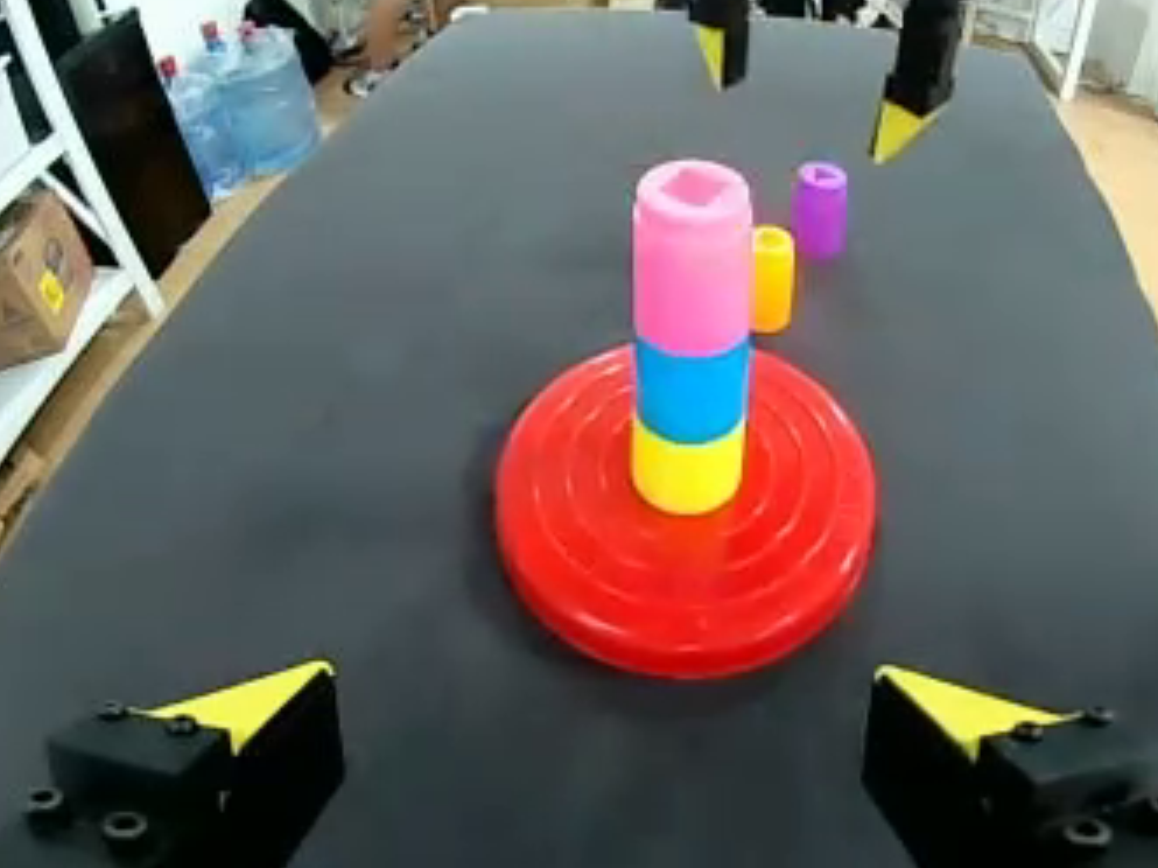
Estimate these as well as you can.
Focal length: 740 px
Q1. If the gripper always grabs whichever remaining object is closest to the camera, would it grab the purple cylinder @ 820,190 earlier than the pink cylinder @ 694,208?
A1. no

Q2. Suppose you trimmed away the left half of the picture. Would most of the purple cylinder @ 820,190 remain?
A2. yes

Q3. Is a rightward sweep from the image centre the one that risks meeting the purple cylinder @ 820,190?
A3. yes

